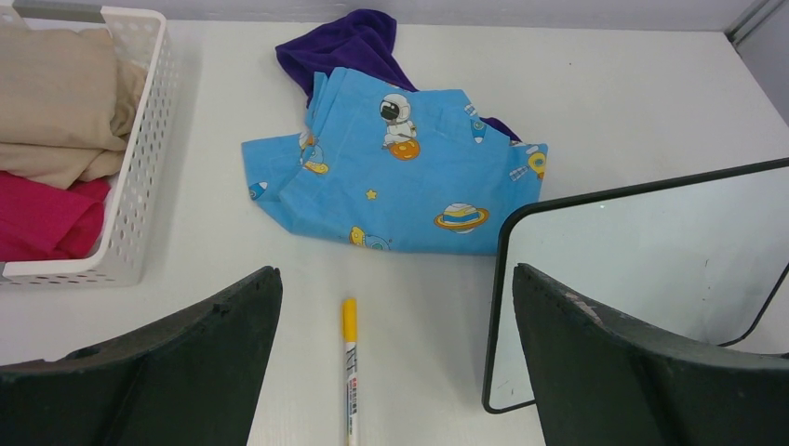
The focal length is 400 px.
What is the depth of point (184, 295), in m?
0.381
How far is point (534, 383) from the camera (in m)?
0.124
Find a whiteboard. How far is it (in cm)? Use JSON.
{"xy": [669, 248], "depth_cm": 30.0}
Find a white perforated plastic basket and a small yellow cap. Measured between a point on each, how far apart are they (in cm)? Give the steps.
White perforated plastic basket: at (111, 268), depth ≈ 33.2 cm
Small yellow cap: at (349, 306), depth ≈ 38.9 cm
Gap in the image plane ≈ 19.6 cm
Depth gap = 38.9 − 33.2 = 5.7 cm
Total distance = √(gap in the image plane² + depth gap²) = √(19.6² + 5.7²) = 20.4 cm
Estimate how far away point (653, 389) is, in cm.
6.6
